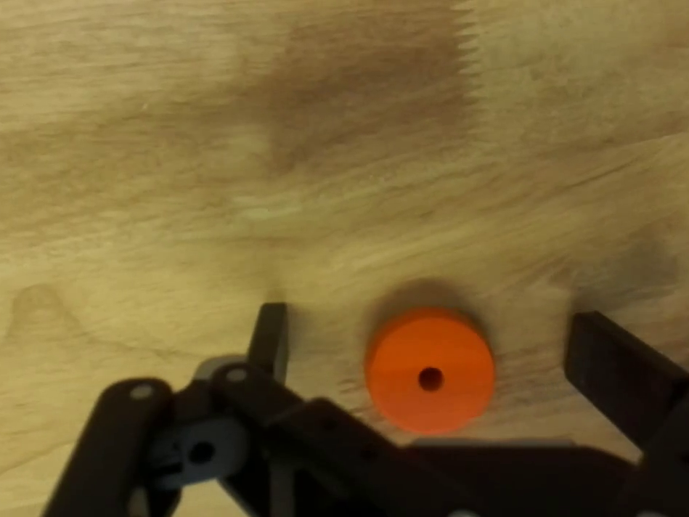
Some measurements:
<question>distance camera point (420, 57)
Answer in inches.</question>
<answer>5.7</answer>
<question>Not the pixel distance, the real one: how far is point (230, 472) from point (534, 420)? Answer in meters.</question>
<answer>0.097</answer>
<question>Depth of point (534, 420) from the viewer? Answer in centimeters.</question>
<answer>16.5</answer>
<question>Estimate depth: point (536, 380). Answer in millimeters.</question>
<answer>162</answer>
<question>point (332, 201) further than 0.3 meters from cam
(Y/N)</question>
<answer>N</answer>
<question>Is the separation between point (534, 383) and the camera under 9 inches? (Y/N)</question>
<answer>Y</answer>
